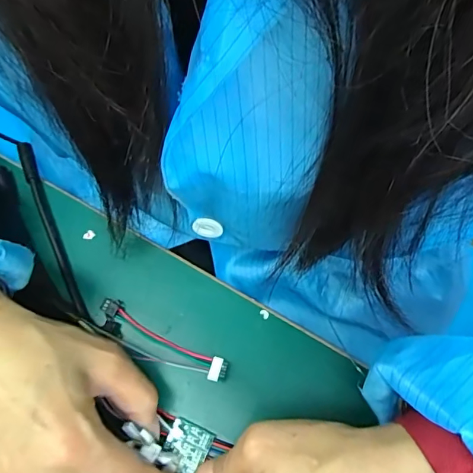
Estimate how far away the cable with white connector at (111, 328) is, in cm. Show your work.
Endpoints: (100, 309), (225, 378)
Real span ~ 8.9 cm
Span in pixels = sqrt((225 - 100)**2 + (378 - 309)**2) = 143 px
Focal length ~ 450 px
Distance = focal length * real span / span in pixels = 450 * 8.9 / 143 = 28.0 cm
